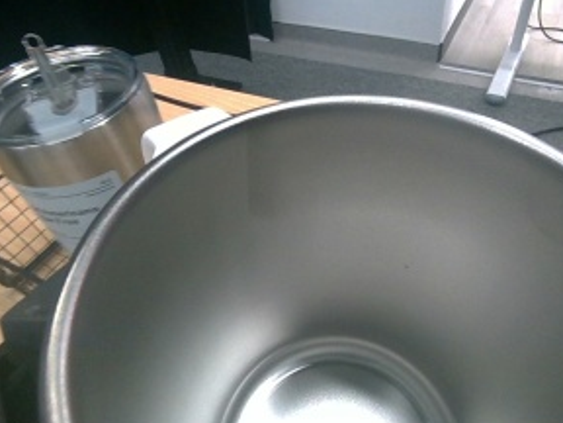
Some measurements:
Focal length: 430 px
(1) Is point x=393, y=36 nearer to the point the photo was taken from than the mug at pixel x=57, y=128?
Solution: no
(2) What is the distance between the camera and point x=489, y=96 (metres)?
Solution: 1.43
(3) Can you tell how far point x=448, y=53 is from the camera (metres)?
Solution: 1.69
